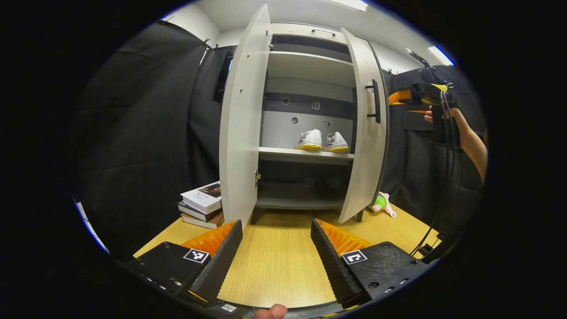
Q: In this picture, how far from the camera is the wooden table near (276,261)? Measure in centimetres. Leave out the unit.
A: 31.2
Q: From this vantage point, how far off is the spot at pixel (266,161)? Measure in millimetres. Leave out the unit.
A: 691
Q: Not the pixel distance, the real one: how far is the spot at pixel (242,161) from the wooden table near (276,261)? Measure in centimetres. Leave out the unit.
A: 33.4
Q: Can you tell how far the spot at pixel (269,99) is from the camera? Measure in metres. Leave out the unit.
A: 0.632
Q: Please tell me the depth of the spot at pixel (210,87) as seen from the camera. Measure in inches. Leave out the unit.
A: 29.6
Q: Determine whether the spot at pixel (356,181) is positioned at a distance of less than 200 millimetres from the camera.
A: No
